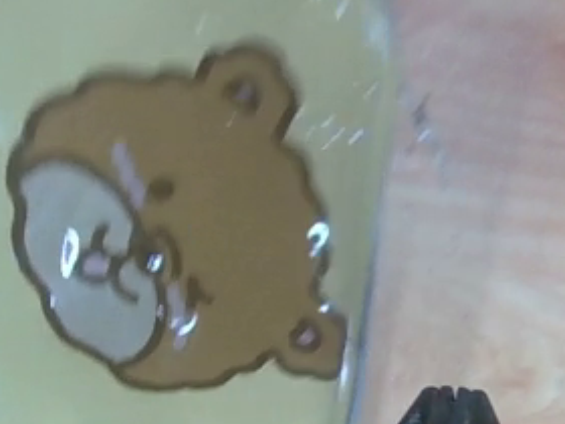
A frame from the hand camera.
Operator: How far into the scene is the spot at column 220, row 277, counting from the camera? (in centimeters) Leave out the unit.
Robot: 15.5
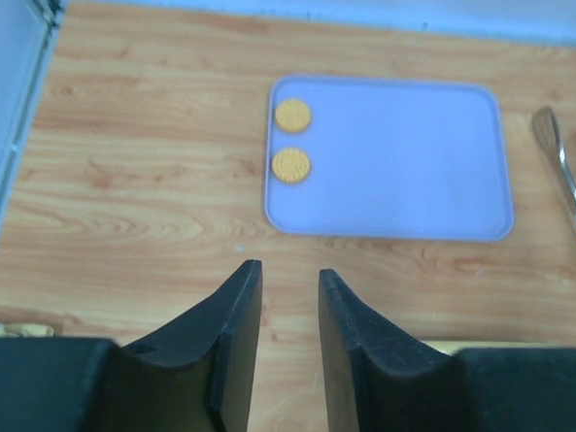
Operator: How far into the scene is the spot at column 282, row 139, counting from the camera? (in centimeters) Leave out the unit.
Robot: 54.4
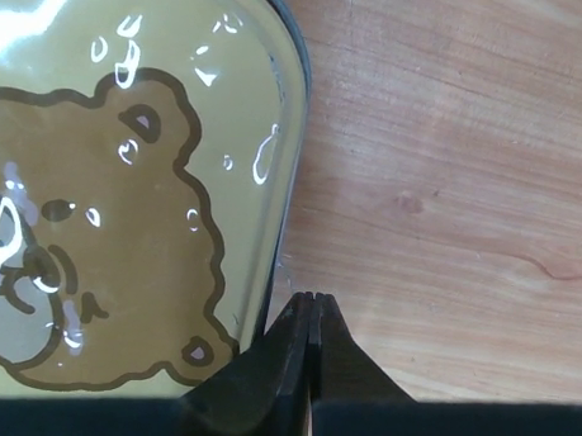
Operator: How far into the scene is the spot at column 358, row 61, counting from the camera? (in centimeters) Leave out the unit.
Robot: 14.2
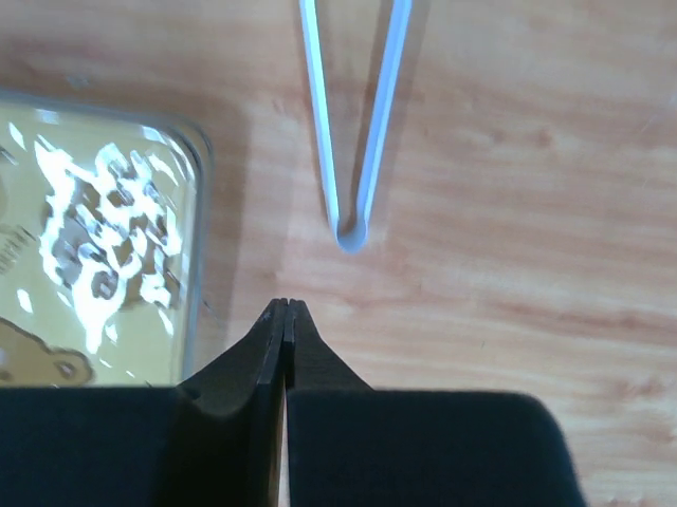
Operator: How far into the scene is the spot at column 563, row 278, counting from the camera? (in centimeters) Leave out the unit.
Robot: 31.6
